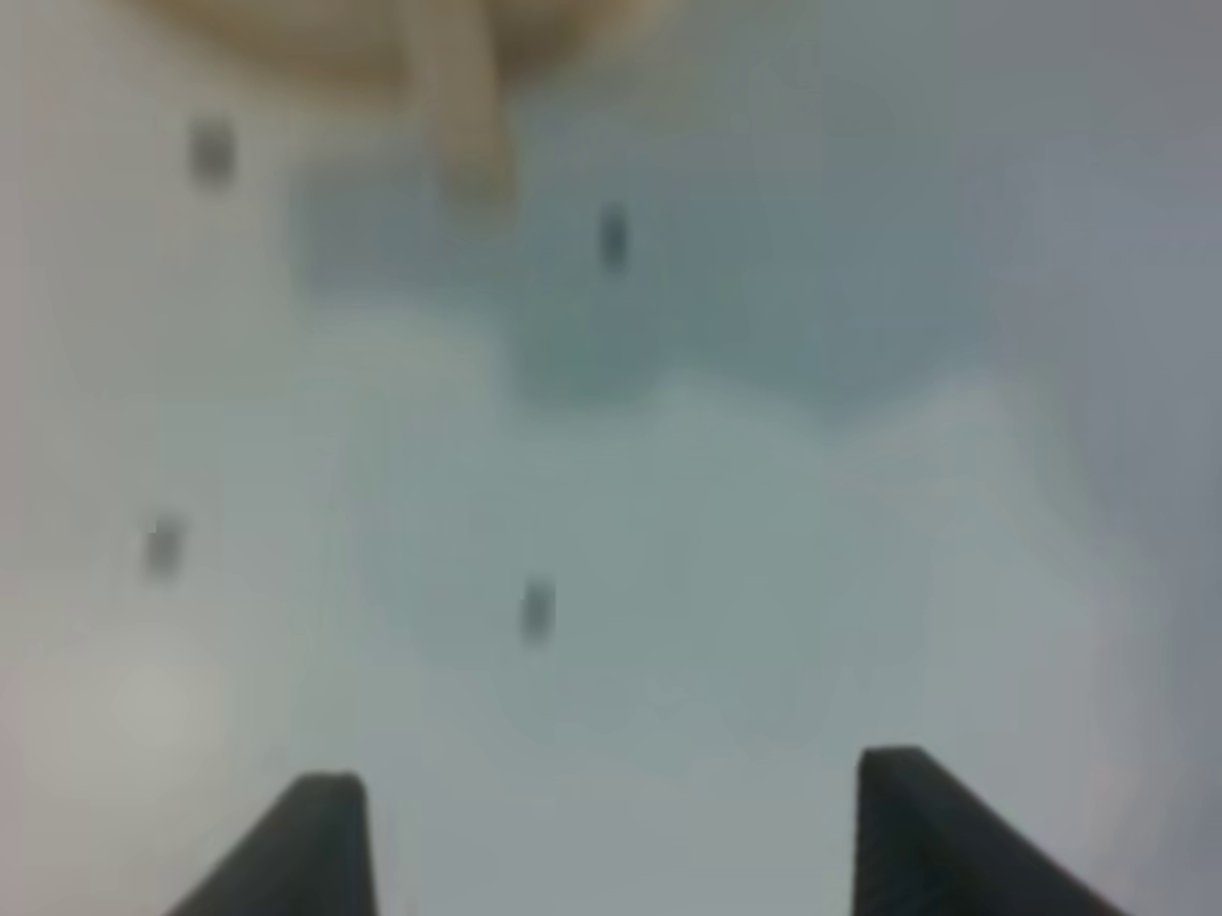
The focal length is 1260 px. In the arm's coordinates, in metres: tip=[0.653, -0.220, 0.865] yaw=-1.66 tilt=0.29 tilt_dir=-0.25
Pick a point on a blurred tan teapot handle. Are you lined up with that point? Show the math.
Blurred tan teapot handle: pixel (456, 94)
Where the gripper would land: (522, 589)
Gap right in the picture ≈ -0.012 m
Gap up in the picture ≈ 0.087 m
Picture right, in the arm's axes = (cos(yaw), sin(yaw)) = (cos(-1.66), sin(-1.66)) = (-0.089, -0.996)
Picture up, in the arm's axes = (-sin(yaw), cos(yaw)) = (0.996, -0.089)
Move = gap right × picture right + gap up × picture up = -0.012 × (-0.089, -0.996) + 0.087 × (0.996, -0.089) = (0.088, 0.004) m
Target = tip + move = (0.653, -0.220) + (0.088, 0.004) = (0.741, -0.216) m
Length of the move = √(0.088² + 0.004²) = 0.088 m
Lined up (within 0.02 m)? 0.088 ≥ 0.02, so no
